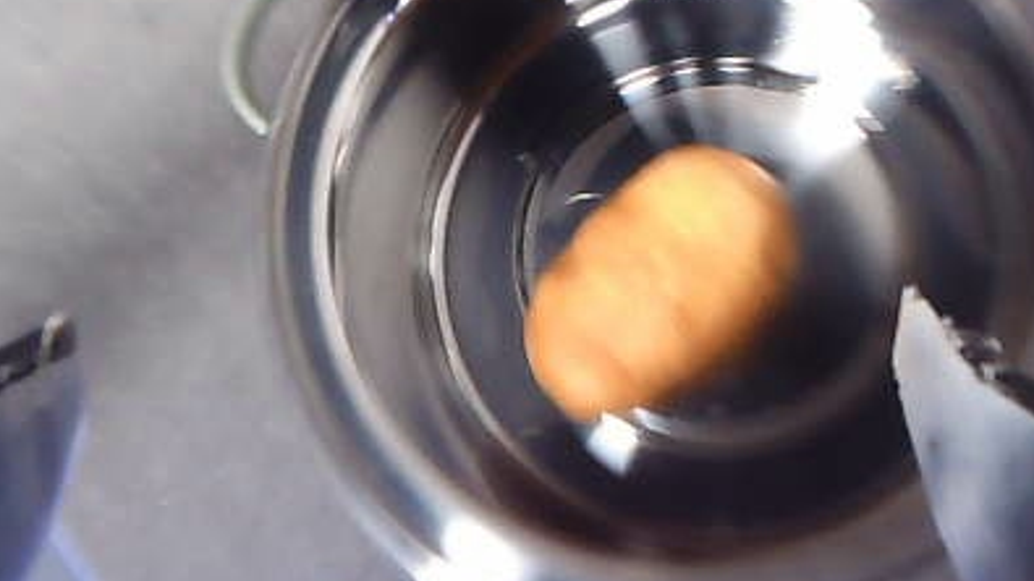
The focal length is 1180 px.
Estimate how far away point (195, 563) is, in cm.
45.6
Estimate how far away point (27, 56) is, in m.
0.562
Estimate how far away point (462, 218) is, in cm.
40.6
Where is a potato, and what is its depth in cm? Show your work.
Pixel: (671, 278)
Endpoints: (547, 392), (776, 181)
Span in the image = sqrt((776 - 547)**2 + (392 - 181)**2) = 311 px
True span ~ 9.2 cm
Distance = focal length * true span / span in the image = 1180 * 9.2 / 311 = 34.9 cm
